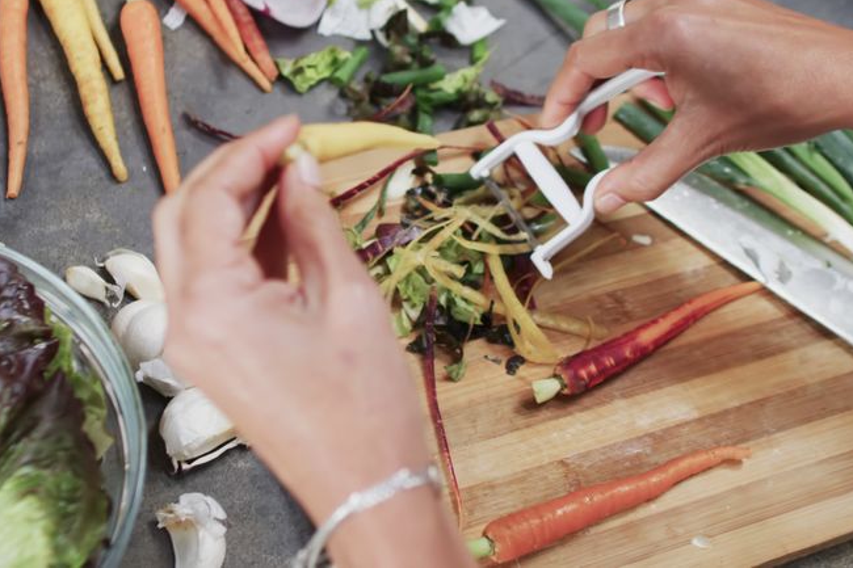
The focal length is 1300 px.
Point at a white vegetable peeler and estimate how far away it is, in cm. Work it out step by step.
Pixel: (551, 176)
Edges: (530, 260), (627, 70)
Size in the image = sqrt((627 - 530)**2 + (260 - 70)**2) = 213 px
True size ~ 10.5 cm
Distance = focal length * true size / size in the image = 1300 * 10.5 / 213 = 64.1 cm
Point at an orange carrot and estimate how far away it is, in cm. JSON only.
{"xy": [15, 68], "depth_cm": 68.4}
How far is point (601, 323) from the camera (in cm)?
67.6
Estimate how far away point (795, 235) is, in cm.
70.0
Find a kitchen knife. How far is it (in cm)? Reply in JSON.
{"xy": [828, 294], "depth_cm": 68.4}
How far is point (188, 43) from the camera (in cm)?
74.4
